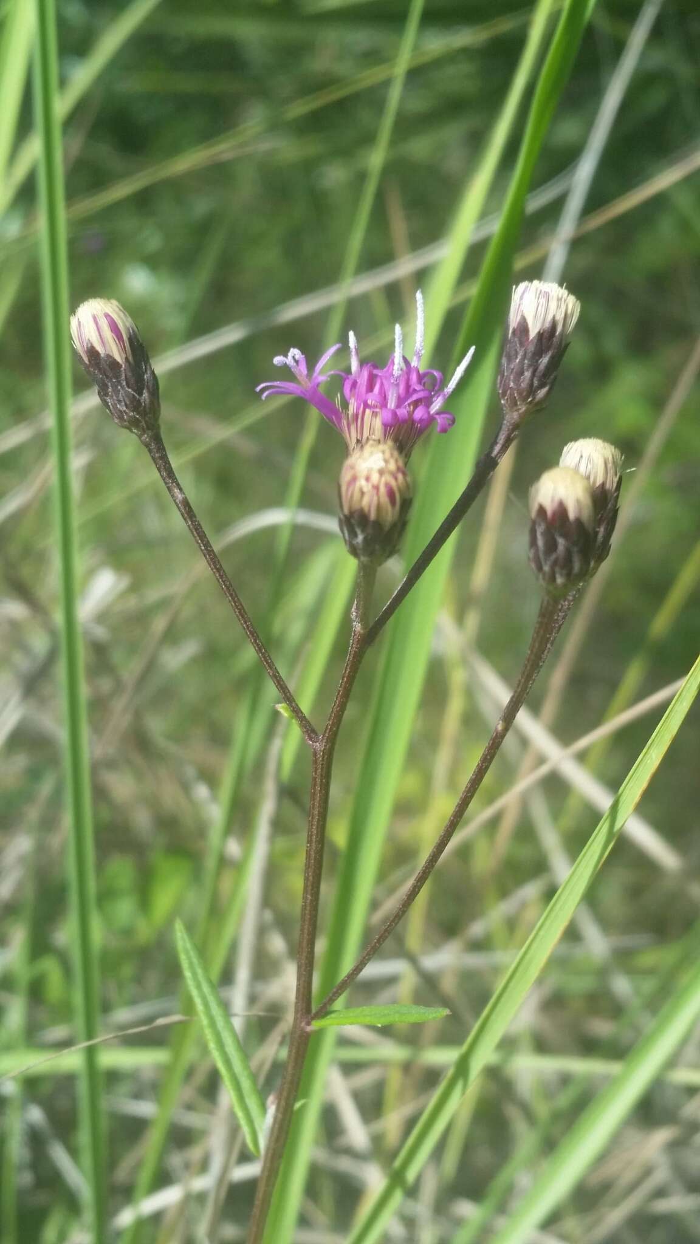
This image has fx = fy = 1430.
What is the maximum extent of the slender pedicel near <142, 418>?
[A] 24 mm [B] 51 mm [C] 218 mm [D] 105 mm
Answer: B
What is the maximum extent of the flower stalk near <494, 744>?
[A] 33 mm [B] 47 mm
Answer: B
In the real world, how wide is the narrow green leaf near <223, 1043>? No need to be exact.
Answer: 3 mm.
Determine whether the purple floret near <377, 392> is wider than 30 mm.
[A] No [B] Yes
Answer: A
